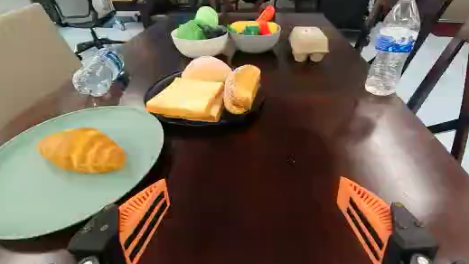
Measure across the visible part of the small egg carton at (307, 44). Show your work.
True span ≈ 9.8 cm
Edge pixels: (291, 44), (327, 44)
Apparent span = 327 − 291 = 36 px
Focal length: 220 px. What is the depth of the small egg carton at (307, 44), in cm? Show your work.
Depth = focal length × true span ÷ apparent span = 220 × 9.8 ÷ 36 = 59.9 cm
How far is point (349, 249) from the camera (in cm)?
23.0
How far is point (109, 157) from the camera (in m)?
0.30
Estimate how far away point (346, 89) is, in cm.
49.7
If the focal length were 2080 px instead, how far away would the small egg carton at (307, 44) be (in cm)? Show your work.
Depth = focal length × true span ÷ apparent span = 2080 × 9.8 ÷ 36 = 566.2 cm
